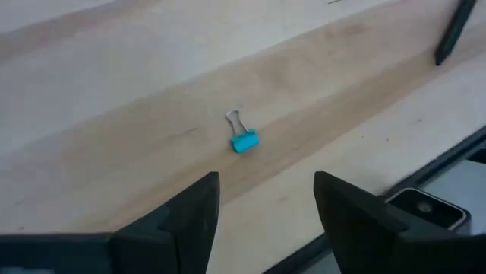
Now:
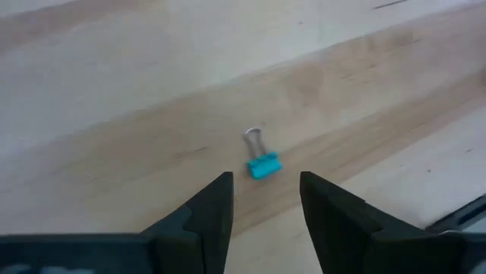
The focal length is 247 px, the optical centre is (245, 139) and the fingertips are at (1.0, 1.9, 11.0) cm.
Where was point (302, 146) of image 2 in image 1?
[276, 123]
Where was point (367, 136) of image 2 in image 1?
[331, 113]
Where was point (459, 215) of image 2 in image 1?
[417, 177]
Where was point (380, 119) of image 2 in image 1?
[340, 98]
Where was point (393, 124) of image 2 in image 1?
[352, 101]
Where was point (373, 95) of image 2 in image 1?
[333, 77]
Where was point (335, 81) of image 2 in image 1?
[299, 67]
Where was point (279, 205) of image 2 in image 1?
[260, 175]
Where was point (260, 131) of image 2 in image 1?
[239, 112]
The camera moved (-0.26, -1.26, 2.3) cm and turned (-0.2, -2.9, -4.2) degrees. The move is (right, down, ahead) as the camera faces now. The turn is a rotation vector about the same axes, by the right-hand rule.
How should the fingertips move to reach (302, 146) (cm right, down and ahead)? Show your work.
In image 1: (276, 123)
Lens distortion: small
Without the rotation = (276, 123) rotated by (0.2, 2.9, 4.2) degrees = (290, 125)
Disparity in y = 125 - 146 = -21 px
Pixels from centre = 125 - 139 = -14 px
Depth = (focal length × move down - pixels from centre × move ahead) / disparity = (247 × (-1.26) - (-14) × 2.3) / (-21) = (-311.22 - (-32.2)) / (-21) = -279.02 / (-21) = 13.3 cm
Right of the camera = (x - centre x) × depth / focal length = (302 - 245) × 13.3 / 247 = 3.1 cm
Down from the camera = (y - centre y) × depth / focal length = (146 - 139) × 13.3 / 247 = 0.4 cm
From the fingertips = (right, down, depth) - fingertips = (3.1, 0.4, 13.3) - (1.0, 1.9, 11.0) = (2.1, -1.5, 2.3) cm
Between the fingers? no
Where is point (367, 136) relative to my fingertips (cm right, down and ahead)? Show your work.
In image 1: (331, 113)
Lens distortion: small
Without the rotation = (331, 113) rotated by (0.2, 2.9, 4.2) degrees = (347, 119)
Disparity in x = 347 - 367 = -20 px
Pixels from centre = 347 - 245 = 102 px
Depth = (focal length × move right - pixels from centre × move ahead) / disparity = (247 × (-0.26) - 102 × 2.3) / (-20) = (-64.22 - 234.6) / (-20) = -298.82 / (-20) = 14.9 cm
Right of the camera = (x - centre x) × depth / focal length = (367 - 245) × 14.9 / 247 = 7.4 cm
Down from the camera = (y - centre y) × depth / focal length = (136 - 139) × 14.9 / 247 = -0.2 cm
From the fingertips = (right, down, depth) - fingertips = (7.4, -0.2, 14.9) - (1.0, 1.9, 11.0) = (6.4, -2.1, 3.9) cm
Between the fingers? no
